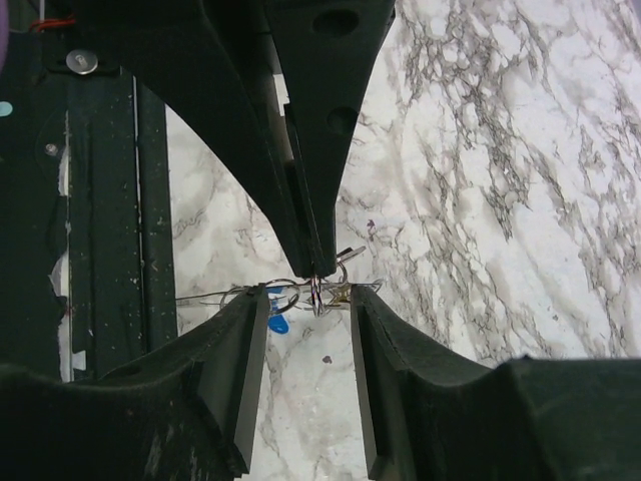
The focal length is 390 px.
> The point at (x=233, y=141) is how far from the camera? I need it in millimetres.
99 millimetres
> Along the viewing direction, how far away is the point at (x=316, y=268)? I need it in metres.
0.152 metres
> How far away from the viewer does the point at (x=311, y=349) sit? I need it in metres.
0.390 metres
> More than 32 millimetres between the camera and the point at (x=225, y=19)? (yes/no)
yes
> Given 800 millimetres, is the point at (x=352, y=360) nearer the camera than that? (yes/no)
yes
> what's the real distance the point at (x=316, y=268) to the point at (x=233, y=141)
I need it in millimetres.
67 millimetres
